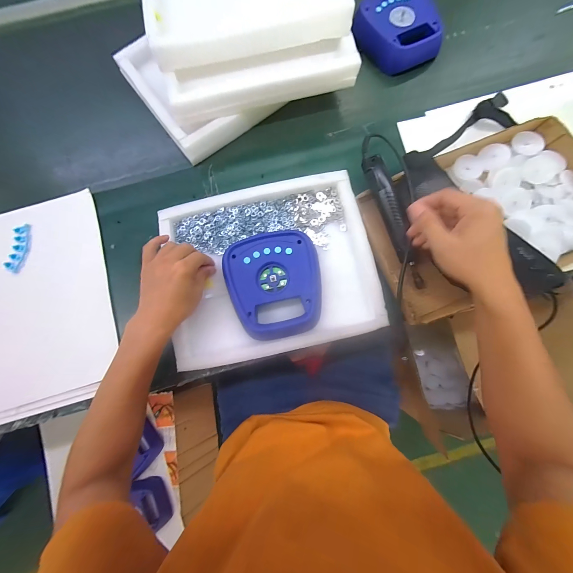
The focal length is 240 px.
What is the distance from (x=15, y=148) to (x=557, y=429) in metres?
1.437

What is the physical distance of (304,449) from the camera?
434mm

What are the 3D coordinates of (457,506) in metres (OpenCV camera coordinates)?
(0.635, 0.817, 0.903)

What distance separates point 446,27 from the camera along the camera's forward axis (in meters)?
0.738

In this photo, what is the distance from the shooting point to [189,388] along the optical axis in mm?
846

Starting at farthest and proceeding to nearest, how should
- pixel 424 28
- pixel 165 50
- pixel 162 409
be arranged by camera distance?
pixel 162 409, pixel 424 28, pixel 165 50

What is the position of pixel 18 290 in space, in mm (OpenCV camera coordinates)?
(-832, 12, 753)

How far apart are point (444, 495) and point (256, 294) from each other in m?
1.163

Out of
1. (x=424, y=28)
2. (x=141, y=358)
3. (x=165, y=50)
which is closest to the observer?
(x=141, y=358)

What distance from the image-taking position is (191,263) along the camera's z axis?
0.364 metres

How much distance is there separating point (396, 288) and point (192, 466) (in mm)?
859

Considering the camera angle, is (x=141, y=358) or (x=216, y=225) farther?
(x=216, y=225)

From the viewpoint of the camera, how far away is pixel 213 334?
0.419 metres

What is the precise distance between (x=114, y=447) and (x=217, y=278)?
11.33 inches

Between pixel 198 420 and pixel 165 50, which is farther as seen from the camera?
pixel 198 420

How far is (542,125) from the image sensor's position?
0.464 metres

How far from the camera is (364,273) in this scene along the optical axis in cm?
42.0

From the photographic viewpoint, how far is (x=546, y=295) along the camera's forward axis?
1.247 ft

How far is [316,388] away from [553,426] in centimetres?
42.4

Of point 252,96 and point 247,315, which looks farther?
point 252,96

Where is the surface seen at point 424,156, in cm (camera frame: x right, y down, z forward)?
(24.7, -23.3, 43.4)

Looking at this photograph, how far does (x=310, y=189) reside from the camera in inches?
17.75

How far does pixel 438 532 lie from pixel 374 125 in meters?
0.647
